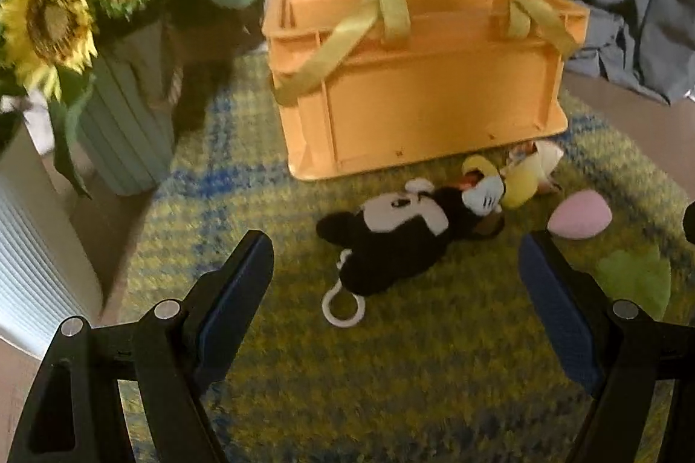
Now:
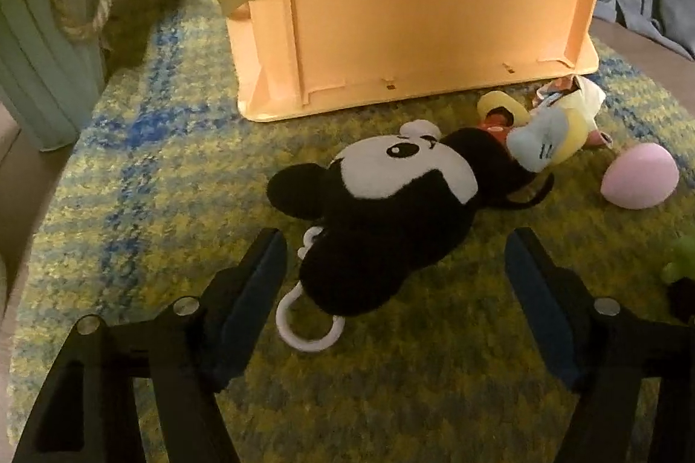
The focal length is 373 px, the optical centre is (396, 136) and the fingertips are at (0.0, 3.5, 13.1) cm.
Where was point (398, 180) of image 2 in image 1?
[397, 221]
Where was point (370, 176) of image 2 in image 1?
[381, 219]
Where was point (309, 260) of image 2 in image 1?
[343, 270]
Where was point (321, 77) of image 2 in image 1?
[349, 149]
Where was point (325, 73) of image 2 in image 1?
[352, 146]
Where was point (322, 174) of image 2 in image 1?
[351, 218]
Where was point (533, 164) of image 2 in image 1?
[480, 211]
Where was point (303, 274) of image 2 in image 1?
[340, 279]
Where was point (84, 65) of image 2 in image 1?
[161, 130]
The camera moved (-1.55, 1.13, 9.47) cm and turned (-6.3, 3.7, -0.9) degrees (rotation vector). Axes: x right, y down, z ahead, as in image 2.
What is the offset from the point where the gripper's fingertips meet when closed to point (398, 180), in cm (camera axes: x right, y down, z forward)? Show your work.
Same point in image 1: (397, 221)
Lens distortion: small
With the camera's turn undone = (397, 221) rotated by (6.3, -3.7, 0.9) degrees = (372, 179)
Shift in x = 372 - 398 = -26 px
Pixels from centre = 372 - 396 = -24 px
Depth = (focal length * move right - pixels from centre * move ahead) / shift = (373 * (-1.55) - (-24) * 9.47) / (-26) = (-578.15 - (-227.28)) / (-26) = -350.87 / (-26) = 13.5 cm
Right of the camera = (x - centre x) * depth / focal length = (398 - 396) * 13.5 / 373 = 0.1 cm
Down from the camera = (y - centre y) * depth / focal length = (180 - 136) * 13.5 / 373 = 1.6 cm
From the fingertips = (right, down, depth) - fingertips = (0.1, 1.6, 13.5) - (0.0, 3.5, 13.1) = (0.1, -1.9, 0.4) cm
Between the fingers? maybe
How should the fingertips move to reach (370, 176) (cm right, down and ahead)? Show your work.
Same point in image 1: (381, 219)
Lens distortion: small
With the camera's turn undone = (381, 219) rotated by (6.3, -3.7, 0.9) degrees = (356, 177)
Shift in x = 356 - 370 = -14 px
Pixels from centre = 356 - 396 = -40 px
Depth = (focal length * move right - pixels from centre * move ahead) / shift = (373 * (-1.55) - (-40) * 9.47) / (-14) = (-578.15 - (-378.8)) / (-14) = -199.35 / (-14) = 14.2 cm
Right of the camera = (x - centre x) * depth / focal length = (370 - 396) * 14.2 / 373 = -1.0 cm
Down from the camera = (y - centre y) * depth / focal length = (176 - 136) * 14.2 / 373 = 1.5 cm
From the fingertips = (right, down, depth) - fingertips = (-1.0, 1.5, 14.2) - (0.0, 3.5, 13.1) = (-1.0, -2.0, 1.1) cm
Between the fingers? no
